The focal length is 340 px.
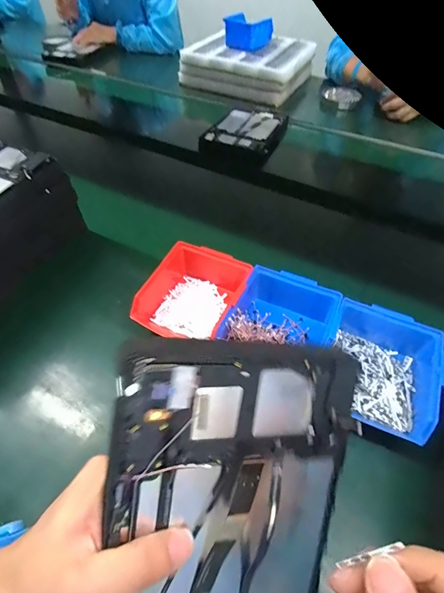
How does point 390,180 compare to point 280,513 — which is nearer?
point 280,513

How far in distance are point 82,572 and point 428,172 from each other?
125.5 cm

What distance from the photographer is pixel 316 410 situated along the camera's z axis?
0.708 feet

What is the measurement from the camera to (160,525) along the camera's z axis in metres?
0.190

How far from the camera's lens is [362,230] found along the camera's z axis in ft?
3.526

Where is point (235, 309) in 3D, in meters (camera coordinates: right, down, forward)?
(0.016, 0.016, 0.424)

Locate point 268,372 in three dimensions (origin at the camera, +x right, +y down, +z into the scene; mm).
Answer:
(27, 43, 196)

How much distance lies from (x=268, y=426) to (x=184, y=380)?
2.52 inches

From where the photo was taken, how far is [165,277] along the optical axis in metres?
0.482

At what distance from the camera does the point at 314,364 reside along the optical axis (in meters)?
0.207

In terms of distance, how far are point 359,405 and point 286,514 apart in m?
0.200

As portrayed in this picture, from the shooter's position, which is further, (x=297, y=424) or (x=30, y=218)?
(x=30, y=218)

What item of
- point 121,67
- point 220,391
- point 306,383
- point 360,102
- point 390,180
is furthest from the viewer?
point 121,67

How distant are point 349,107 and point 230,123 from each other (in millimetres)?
417

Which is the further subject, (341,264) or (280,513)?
(341,264)

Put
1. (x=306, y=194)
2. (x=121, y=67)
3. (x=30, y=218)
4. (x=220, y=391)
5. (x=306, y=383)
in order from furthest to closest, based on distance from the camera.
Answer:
(x=121, y=67), (x=306, y=194), (x=30, y=218), (x=306, y=383), (x=220, y=391)

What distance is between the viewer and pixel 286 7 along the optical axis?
1934 millimetres

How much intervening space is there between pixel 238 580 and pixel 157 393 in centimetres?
14.8

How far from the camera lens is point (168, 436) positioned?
180mm

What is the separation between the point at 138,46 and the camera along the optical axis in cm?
123.5

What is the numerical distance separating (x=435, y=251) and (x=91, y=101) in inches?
54.78

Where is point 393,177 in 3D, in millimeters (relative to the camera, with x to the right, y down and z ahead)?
(559, -387, 1113)

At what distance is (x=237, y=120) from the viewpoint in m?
0.867
